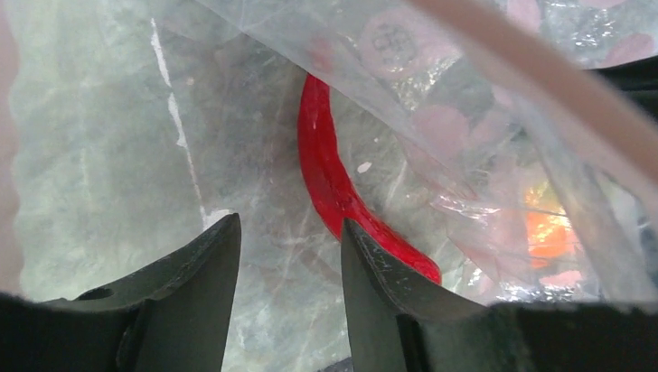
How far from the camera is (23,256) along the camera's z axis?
14.7 centimetres

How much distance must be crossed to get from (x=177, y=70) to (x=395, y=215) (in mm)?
141

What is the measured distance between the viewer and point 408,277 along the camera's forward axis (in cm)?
9.0

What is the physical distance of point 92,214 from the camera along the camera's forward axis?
15.3 centimetres

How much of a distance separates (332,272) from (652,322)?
0.641 feet

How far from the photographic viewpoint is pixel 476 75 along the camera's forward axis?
8.13 inches

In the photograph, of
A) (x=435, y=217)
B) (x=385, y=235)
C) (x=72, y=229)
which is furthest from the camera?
(x=435, y=217)

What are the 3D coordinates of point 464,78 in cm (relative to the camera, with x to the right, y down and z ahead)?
(7.0, -5.6, 20.5)

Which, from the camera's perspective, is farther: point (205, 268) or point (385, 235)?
point (385, 235)

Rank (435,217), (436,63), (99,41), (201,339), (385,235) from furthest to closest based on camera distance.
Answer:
1. (435,217)
2. (385,235)
3. (436,63)
4. (99,41)
5. (201,339)

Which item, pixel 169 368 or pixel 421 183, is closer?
pixel 169 368

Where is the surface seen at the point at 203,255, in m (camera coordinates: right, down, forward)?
(-0.032, 0.018, 0.099)

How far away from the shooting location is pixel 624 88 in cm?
15.0

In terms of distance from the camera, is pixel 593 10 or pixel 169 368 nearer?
pixel 169 368

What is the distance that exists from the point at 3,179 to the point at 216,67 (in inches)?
3.47

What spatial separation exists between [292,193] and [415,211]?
0.270ft

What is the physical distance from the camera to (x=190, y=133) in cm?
15.9

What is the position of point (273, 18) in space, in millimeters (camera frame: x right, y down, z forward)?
(-23, -68, 157)

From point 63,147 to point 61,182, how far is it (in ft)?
0.047

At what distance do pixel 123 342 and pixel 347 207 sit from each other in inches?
6.04

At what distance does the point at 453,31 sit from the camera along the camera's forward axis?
0.194 meters

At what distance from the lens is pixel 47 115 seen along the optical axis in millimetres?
133

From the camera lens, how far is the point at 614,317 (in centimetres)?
3.5
